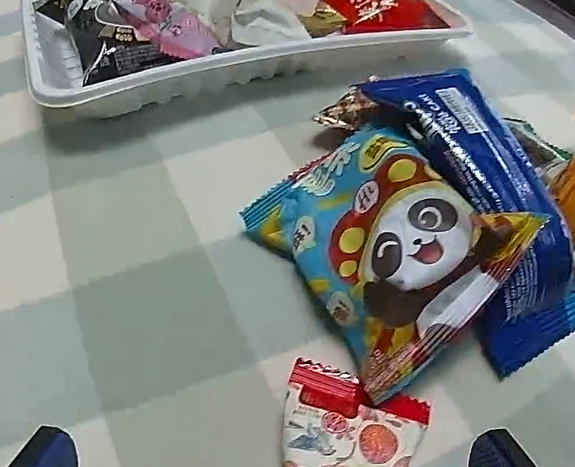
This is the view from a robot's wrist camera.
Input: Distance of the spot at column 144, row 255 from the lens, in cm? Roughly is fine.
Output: Its depth is about 19 cm.
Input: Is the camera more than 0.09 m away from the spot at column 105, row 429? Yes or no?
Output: yes
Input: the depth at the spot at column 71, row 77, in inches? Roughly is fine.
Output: Close to 11 in.
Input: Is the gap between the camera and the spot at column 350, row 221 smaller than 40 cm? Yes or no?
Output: yes
